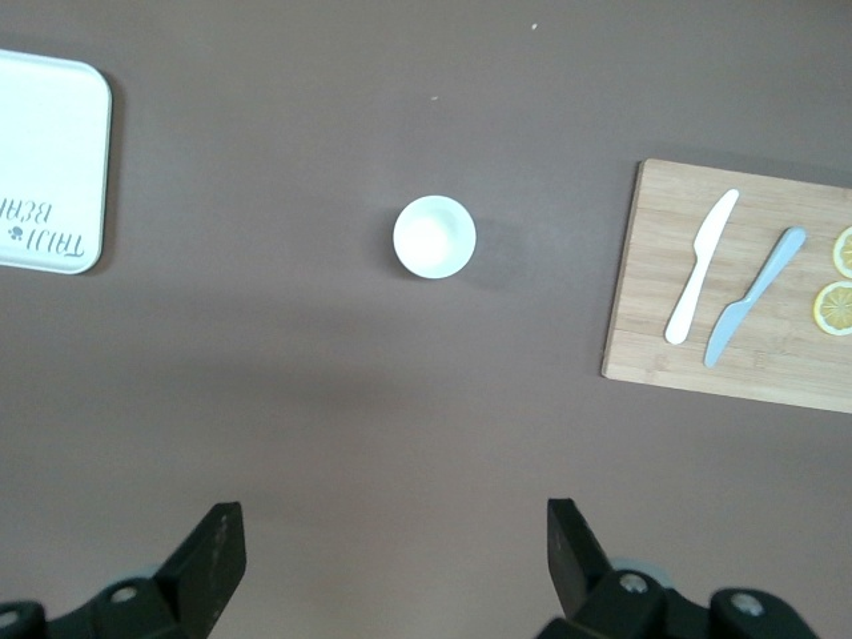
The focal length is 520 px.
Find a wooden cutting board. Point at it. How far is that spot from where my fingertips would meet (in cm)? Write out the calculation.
Where the fingertips would meet: at (395, 509), depth ~ 16.4 cm
Wooden cutting board: at (779, 358), depth ~ 56.2 cm
Ahead = object depth - fingertip depth = 56.2 - 16.4 = 39.8 cm
Right of the fingertips ~ 39.6 cm
Down from the fingertips ~ -1.9 cm
Distance = sqrt(ahead**2 + right**2 + down**2) = sqrt(39.8**2 + 39.6**2 + (-1.9)**2) = 56.2 cm
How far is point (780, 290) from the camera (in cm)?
55.1
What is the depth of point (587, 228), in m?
0.557
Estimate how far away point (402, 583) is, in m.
0.606
